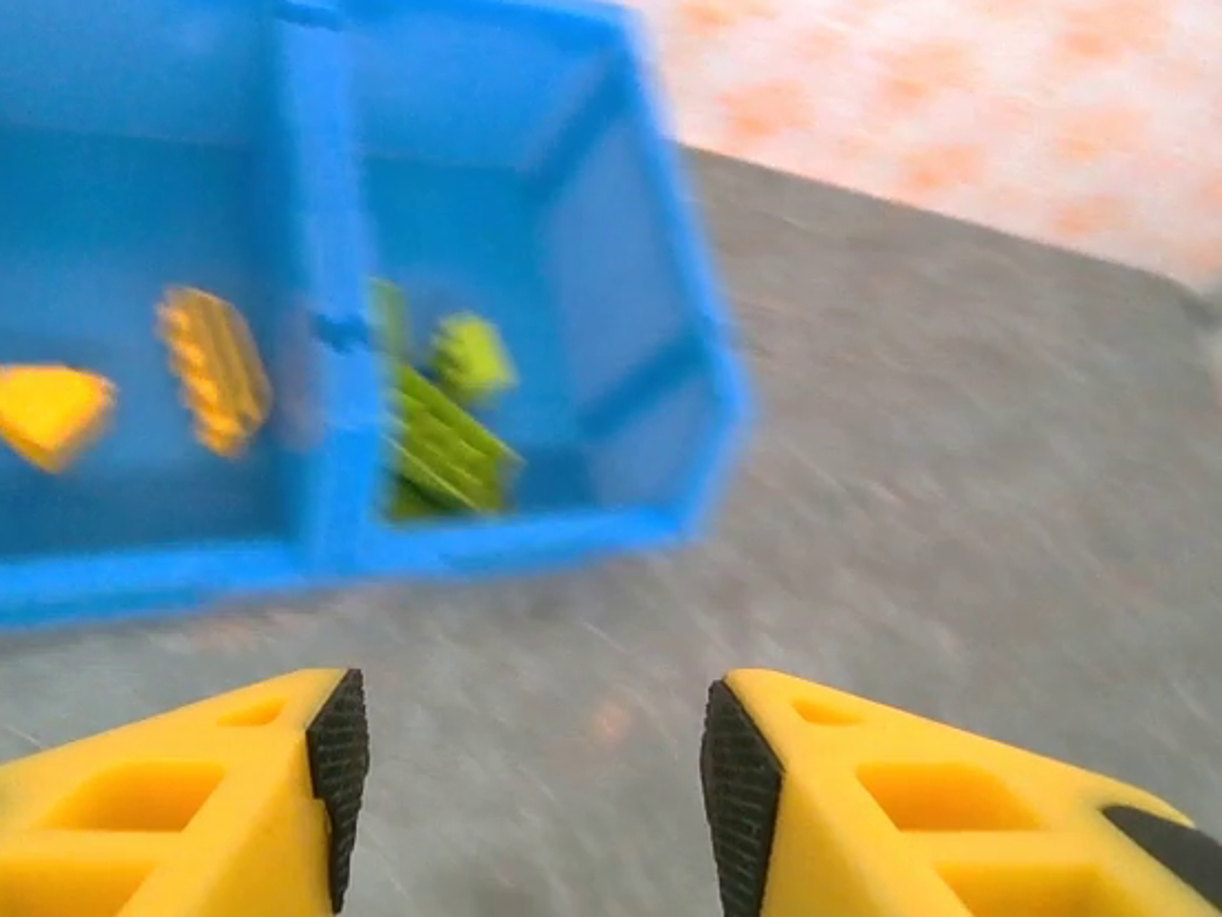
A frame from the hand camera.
Input: For the blue bin located at (x=89, y=107) to come late in a sideways sweep across the picture, which side should the sweep start on, left or right?
Output: right
Input: Which direction, right or left, would you tug the blue bin located at (x=89, y=107) to get it nearer the middle of the image?
Output: right
